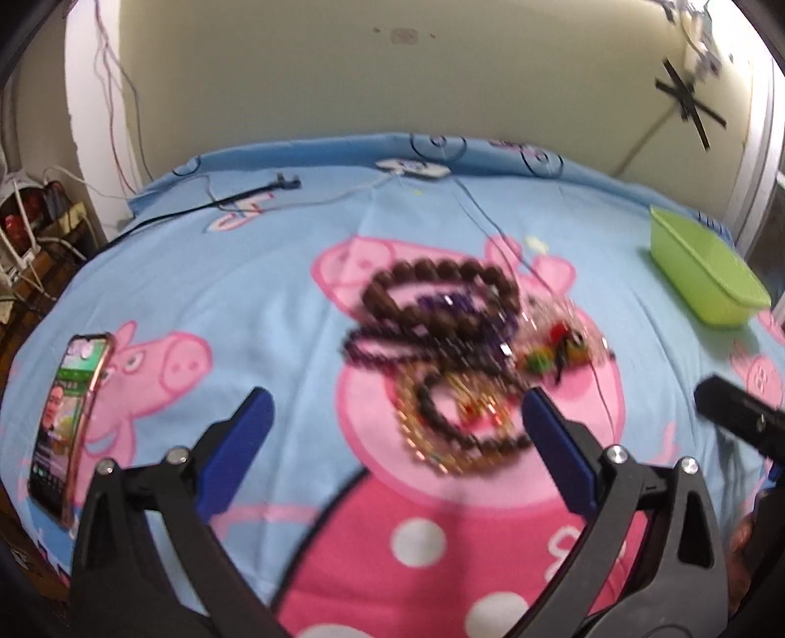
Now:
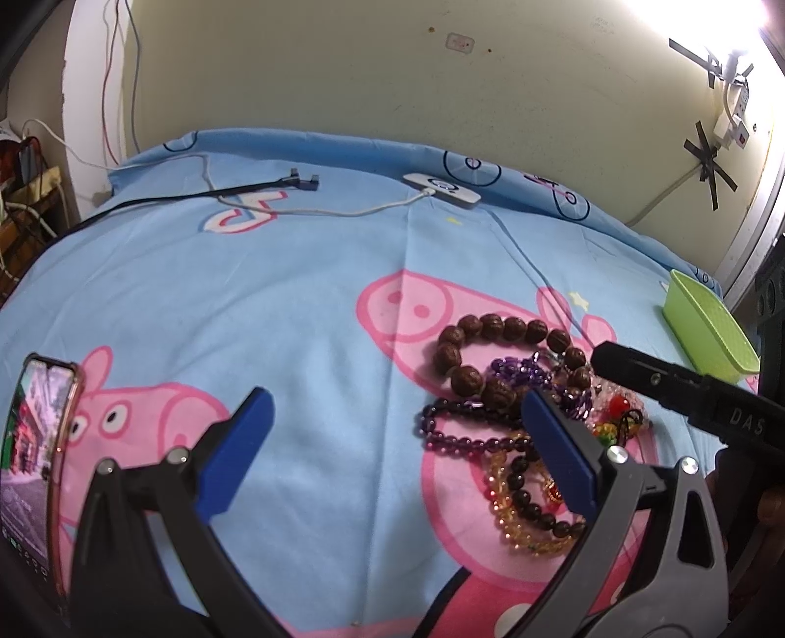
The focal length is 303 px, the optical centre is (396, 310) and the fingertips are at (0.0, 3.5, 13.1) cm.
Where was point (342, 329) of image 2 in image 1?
[299, 283]
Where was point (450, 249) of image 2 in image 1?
[405, 214]
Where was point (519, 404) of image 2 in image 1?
[437, 327]
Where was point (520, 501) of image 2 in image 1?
[424, 409]
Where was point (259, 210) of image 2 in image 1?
[250, 210]
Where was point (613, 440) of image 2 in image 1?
[547, 364]
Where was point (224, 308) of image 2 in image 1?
[217, 281]
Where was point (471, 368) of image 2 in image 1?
[391, 299]
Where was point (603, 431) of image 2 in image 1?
[534, 354]
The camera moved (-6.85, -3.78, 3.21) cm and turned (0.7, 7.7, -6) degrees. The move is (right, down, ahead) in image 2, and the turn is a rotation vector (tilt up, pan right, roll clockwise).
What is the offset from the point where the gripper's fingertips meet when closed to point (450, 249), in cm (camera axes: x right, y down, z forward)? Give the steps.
In image 1: (405, 214)
Lens distortion: small
Corrected for the turn = (405, 214) rotated by (-0.7, -7.7, 6) degrees = (374, 217)
Parallax in x = 374 - 450 = -76 px
Pixels from centre = 374 - 396 = -22 px
Depth = (focal length × move right - pixels from centre × move ahead) / parallax = (303 × (-6.85) - (-22) × 3.21) / (-76) = (-2075.55 - (-70.62)) / (-76) = -2004.93 / (-76) = 26.4 cm
Right of the camera ≈ 4.8 cm
Down from the camera ≈ -5.5 cm
From the fingertips = (right, down, depth) - fingertips = (4.8, -5.5, 26.4) - (0.0, 3.5, 13.1) = (4.8, -9.0, 13.3) cm
Between the fingers? no
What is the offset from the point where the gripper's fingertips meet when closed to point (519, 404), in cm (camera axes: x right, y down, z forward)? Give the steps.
In image 1: (437, 327)
Lens distortion: too large to triangulate
Estimated depth ≈ 14.5 cm
Right of the camera ≈ 6.5 cm
Down from the camera ≈ 4.9 cm
From the fingertips = (right, down, depth) - fingertips = (6.5, 4.9, 14.5) - (0.0, 3.5, 13.1) = (6.5, 1.4, 1.4) cm
Between the fingers? no
